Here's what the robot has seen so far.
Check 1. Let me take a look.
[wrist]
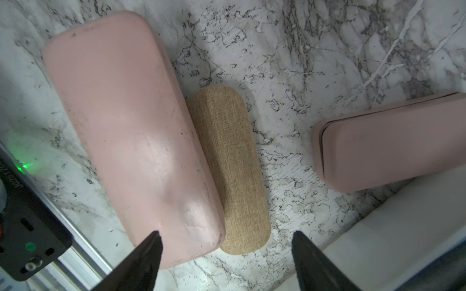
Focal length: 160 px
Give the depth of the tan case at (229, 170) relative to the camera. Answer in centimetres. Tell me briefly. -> Around 13.5 cm.
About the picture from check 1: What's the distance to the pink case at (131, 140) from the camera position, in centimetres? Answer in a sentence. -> I'd say 9.8 cm.
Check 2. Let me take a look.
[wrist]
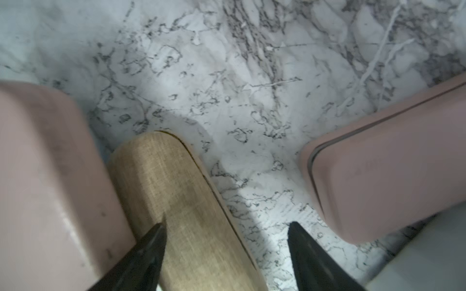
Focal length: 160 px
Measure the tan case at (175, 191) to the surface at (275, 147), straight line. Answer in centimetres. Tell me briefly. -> 8.2 cm or so.
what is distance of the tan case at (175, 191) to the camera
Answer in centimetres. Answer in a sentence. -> The tan case at (175, 191) sits about 10.2 cm away.
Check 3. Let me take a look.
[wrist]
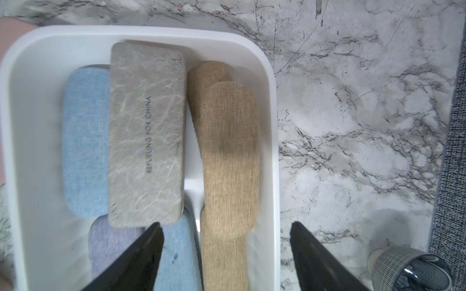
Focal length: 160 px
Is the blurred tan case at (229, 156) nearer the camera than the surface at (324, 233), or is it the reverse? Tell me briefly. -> The blurred tan case at (229, 156), I think.
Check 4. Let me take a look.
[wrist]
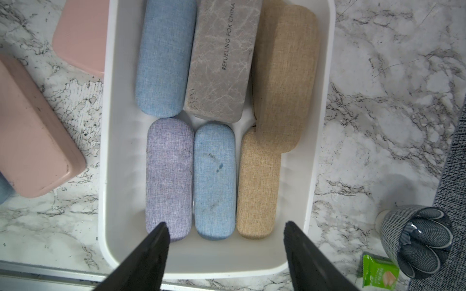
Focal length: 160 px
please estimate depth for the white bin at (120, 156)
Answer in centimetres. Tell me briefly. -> Approximately 19.1 cm.
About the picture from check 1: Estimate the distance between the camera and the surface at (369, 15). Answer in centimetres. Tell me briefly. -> Somewhere near 15.2 cm.
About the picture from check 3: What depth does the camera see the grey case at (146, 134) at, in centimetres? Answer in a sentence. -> I'd estimate 15.2 cm.
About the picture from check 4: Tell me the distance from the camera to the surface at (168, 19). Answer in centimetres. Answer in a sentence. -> The depth is 19.8 cm.
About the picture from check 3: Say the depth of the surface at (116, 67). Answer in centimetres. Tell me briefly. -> Depth: 14.6 cm.
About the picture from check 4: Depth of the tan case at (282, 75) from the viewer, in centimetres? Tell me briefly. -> Roughly 18.9 cm from the viewpoint.
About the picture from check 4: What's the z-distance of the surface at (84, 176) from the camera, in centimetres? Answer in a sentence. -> The surface at (84, 176) sits about 23.5 cm away.
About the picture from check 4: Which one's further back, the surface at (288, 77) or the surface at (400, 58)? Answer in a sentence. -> The surface at (400, 58) is deeper.
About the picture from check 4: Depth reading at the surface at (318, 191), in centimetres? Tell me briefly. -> 29.9 cm, roughly.
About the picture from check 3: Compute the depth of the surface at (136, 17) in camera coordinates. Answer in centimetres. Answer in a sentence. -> It's about 21.7 cm away.
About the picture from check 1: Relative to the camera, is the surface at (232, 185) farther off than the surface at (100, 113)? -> yes
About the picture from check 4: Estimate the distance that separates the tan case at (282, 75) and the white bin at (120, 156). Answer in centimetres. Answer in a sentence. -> They're about 20.8 cm apart.
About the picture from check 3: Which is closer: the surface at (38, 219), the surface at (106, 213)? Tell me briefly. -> the surface at (38, 219)
